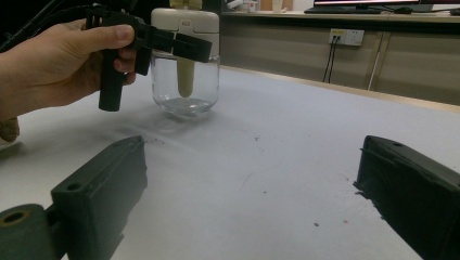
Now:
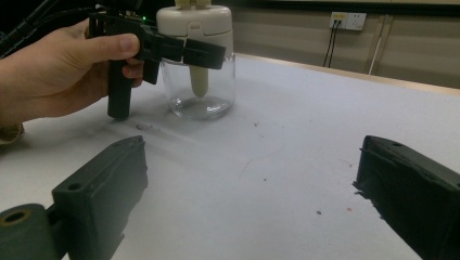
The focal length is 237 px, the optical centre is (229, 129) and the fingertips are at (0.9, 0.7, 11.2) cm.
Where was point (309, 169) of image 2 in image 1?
[308, 182]
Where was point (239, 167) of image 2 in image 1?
[239, 180]
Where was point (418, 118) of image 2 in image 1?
[414, 134]
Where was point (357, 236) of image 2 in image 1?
[353, 247]
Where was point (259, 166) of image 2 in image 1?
[260, 179]
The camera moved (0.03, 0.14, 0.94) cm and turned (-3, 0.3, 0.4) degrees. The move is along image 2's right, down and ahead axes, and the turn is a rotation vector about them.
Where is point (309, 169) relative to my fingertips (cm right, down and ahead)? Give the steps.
In image 1: (308, 182)
Lens distortion: small
With the camera's turn undone = (308, 182) rotated by (3, -0.3, -0.4) degrees = (306, 168)
Shift in x = 306 − 309 = -3 px, too small to triangulate
Depth by eye ≈ 19.8 cm
Right of the camera = (x − centre x) × depth / focal length = (309 − 229) × 19.8 / 237 = 6.7 cm
Down from the camera = (y − centre y) × depth / focal length = (169 − 129) × 19.8 / 237 = 3.3 cm
Offset = (right, down, depth) − fingertips = (6.7, 3.3, 19.8) − (0.9, 0.7, 11.2) = (5.8, 2.6, 8.6) cm
Between the fingers? no
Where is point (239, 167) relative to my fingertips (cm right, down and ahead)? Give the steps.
In image 1: (239, 180)
Lens distortion: small
With the camera's turn undone = (239, 180) rotated by (3, -0.3, -0.4) degrees = (238, 167)
Shift in x = 238 − 239 = -1 px, too small to triangulate
Depth by eye ≈ 20.3 cm
Right of the camera = (x − centre x) × depth / focal length = (239 − 229) × 20.3 / 237 = 0.9 cm
Down from the camera = (y − centre y) × depth / focal length = (167 − 129) × 20.3 / 237 = 3.3 cm
Offset = (right, down, depth) − fingertips = (0.9, 3.3, 20.3) − (0.9, 0.7, 11.2) = (0.0, 2.6, 9.1) cm
Between the fingers? no
